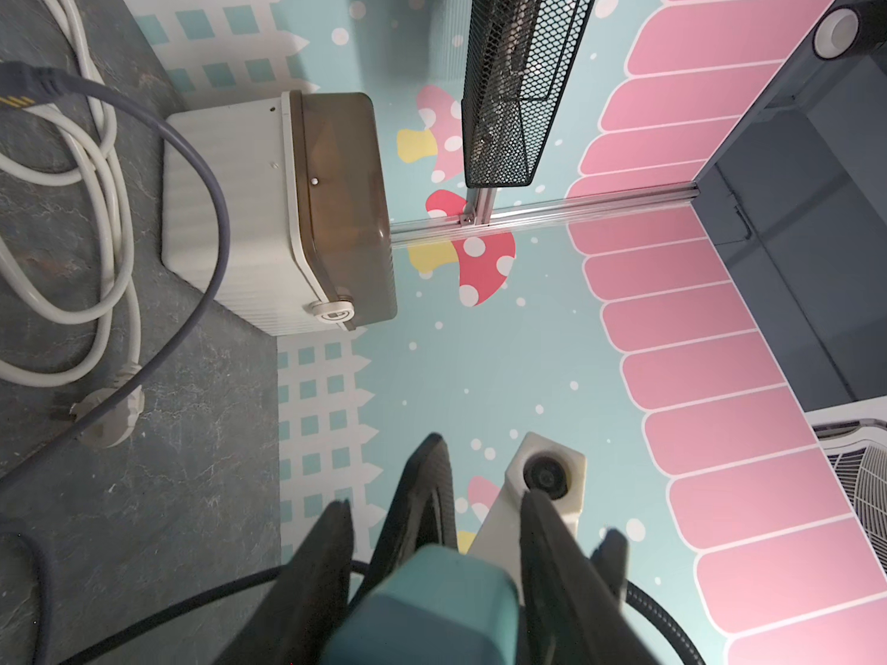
- Quick one: lateral offset from the jaws to the plug located at column 114, row 427?
- 20.0 centimetres to the left.
- Left or right: which way must the jaws travel to line up with the black connector located at column 3, row 79?
- Left for the black connector located at column 3, row 79.
- In the direction the gripper is pointing, how far off is the plug located at column 114, row 427?
- 12.8 centimetres from the fingertips.
- What is the distance between the camera and the black connector located at column 3, row 79?
- Close to 12.0 centimetres.
- Which way in the onboard image, up or down, gets the tool pointing at the black connector located at column 3, row 79?
- It's up.
